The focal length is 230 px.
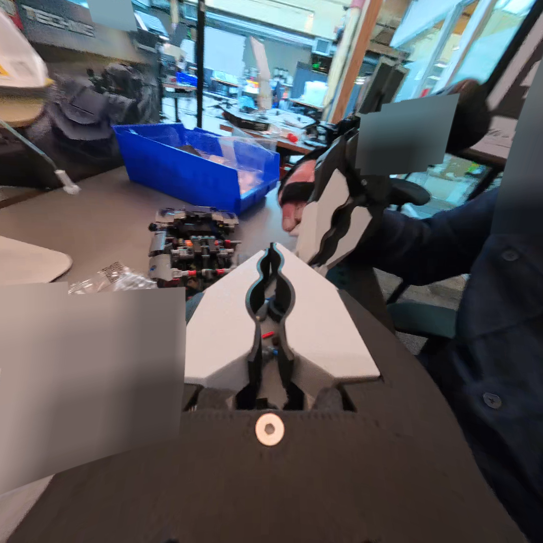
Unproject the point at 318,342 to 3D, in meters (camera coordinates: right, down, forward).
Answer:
(0.015, 0.023, 0.073)

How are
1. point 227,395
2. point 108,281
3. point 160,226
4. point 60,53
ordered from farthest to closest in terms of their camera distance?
point 60,53 → point 160,226 → point 108,281 → point 227,395

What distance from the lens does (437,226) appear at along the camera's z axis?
0.42 m

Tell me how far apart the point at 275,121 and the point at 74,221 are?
223.5 cm

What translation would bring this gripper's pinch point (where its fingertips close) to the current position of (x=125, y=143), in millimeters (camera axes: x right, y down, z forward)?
(-286, -236, 296)

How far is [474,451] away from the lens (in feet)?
0.78

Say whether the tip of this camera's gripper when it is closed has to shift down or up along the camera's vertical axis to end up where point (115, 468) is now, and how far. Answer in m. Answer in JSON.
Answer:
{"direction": "down", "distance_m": 0.053}

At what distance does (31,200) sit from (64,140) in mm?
130

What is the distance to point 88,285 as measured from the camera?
9.05 inches

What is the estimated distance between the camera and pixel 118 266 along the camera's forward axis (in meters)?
0.23

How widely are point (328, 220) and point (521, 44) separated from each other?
2.216 feet

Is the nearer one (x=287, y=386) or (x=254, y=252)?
(x=287, y=386)

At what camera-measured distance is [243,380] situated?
0.07 m

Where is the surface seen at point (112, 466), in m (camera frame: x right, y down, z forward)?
(-0.031, 0.038, 0.044)

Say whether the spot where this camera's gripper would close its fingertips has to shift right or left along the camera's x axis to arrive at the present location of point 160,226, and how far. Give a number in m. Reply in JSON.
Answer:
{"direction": "left", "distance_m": 0.162}

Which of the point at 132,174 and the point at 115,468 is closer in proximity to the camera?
the point at 115,468

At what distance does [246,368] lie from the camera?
0.07 m

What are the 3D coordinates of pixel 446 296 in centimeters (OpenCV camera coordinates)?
(136.4, 19.5, 177.4)

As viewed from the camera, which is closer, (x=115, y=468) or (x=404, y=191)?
(x=115, y=468)

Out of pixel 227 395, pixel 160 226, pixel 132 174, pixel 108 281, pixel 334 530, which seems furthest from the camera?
pixel 132 174

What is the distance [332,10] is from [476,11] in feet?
10.73

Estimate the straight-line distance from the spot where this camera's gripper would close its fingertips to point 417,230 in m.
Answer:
0.38

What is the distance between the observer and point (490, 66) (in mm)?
2636

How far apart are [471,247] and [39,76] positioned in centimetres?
59.5

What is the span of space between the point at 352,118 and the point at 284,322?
294.8cm

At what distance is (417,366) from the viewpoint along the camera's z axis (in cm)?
6.6

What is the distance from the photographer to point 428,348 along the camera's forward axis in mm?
548
